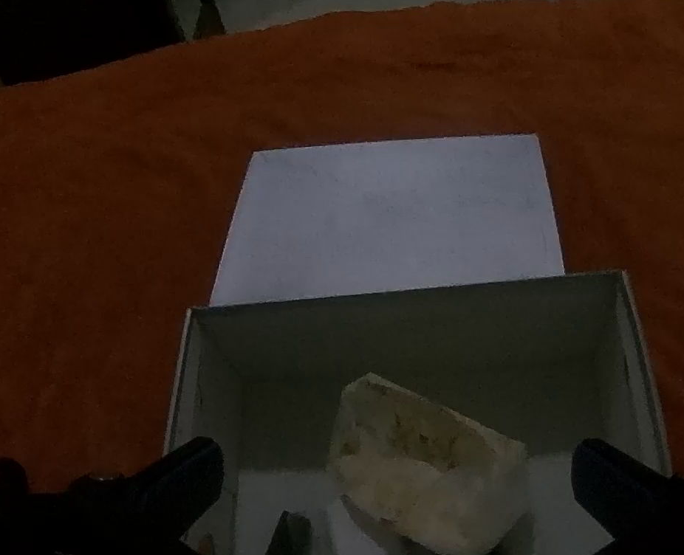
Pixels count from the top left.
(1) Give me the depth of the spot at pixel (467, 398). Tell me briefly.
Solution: 51.6 cm or so.
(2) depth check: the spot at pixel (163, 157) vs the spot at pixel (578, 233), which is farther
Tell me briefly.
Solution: The spot at pixel (163, 157).
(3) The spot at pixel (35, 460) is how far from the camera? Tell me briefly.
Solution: Around 56.2 cm.
